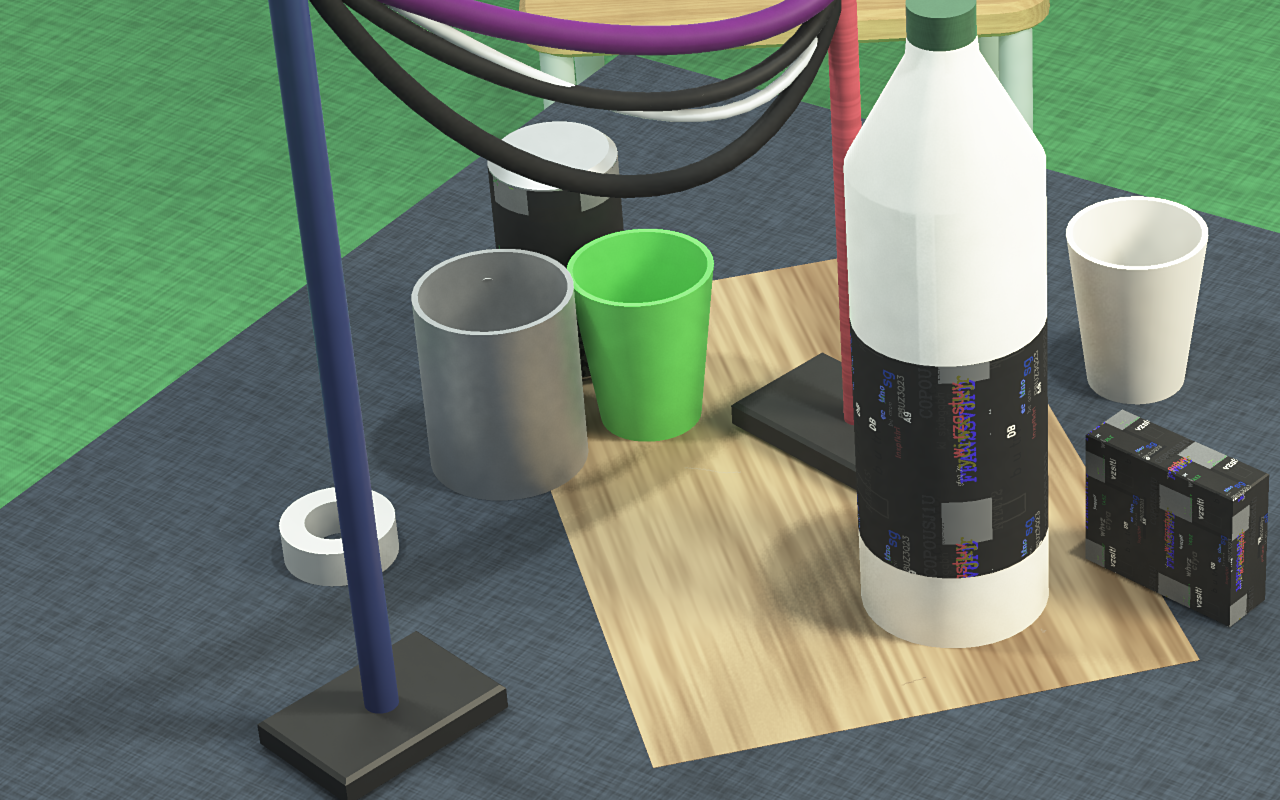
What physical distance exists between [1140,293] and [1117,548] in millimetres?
147

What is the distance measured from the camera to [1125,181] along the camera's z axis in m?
3.67

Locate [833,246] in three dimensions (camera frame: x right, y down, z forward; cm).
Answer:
(10.5, -8.3, 200.3)

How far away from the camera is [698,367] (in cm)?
184.4

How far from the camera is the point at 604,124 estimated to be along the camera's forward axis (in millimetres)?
2132

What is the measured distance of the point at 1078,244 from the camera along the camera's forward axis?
1.85m

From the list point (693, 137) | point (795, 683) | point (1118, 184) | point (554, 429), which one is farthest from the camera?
point (1118, 184)

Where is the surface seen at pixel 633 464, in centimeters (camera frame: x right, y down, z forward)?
(-0.3, 3.2, 184.1)

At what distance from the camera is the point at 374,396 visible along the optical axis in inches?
75.16

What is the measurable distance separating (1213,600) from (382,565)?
396 mm

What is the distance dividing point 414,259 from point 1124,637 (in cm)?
50.8

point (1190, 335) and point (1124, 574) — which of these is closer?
point (1124, 574)

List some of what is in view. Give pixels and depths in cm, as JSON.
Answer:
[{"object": "cup", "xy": [1136, 294], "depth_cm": 181.1}]

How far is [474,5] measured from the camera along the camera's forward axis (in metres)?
1.54

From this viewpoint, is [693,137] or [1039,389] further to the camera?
[693,137]

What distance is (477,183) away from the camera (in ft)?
6.84

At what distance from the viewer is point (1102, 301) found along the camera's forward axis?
1822 millimetres

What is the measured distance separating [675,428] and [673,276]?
0.08 meters
